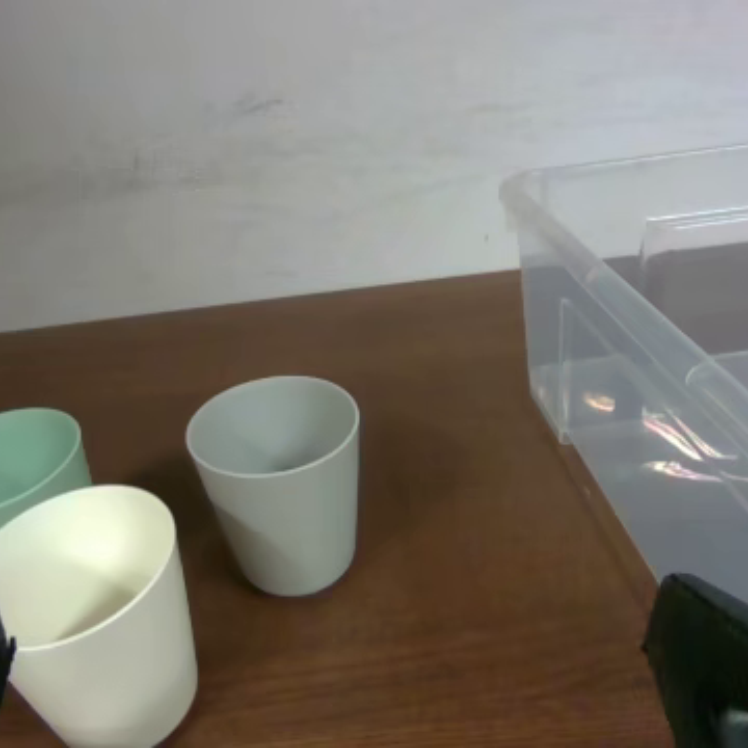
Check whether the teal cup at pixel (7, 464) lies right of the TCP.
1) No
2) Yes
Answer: 1)
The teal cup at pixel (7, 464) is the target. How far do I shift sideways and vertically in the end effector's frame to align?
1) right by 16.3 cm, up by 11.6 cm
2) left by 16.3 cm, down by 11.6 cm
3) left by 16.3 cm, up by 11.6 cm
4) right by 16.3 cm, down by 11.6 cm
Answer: 2)
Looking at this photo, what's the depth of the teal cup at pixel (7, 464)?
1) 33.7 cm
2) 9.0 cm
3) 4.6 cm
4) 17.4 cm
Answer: 1)
